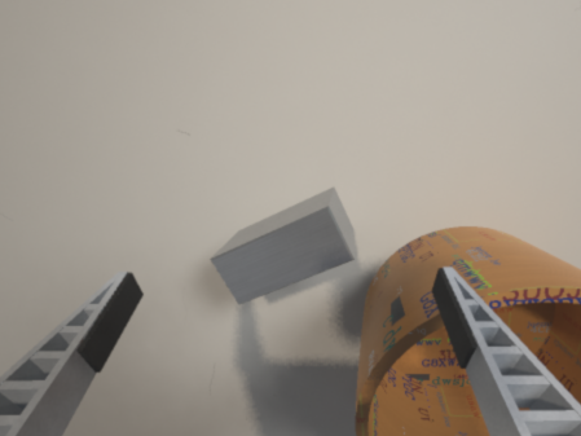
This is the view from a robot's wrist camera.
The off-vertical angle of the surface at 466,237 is 5°.
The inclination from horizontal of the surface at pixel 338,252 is 0°.
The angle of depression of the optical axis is 70°.
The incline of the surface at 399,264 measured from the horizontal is 85°.
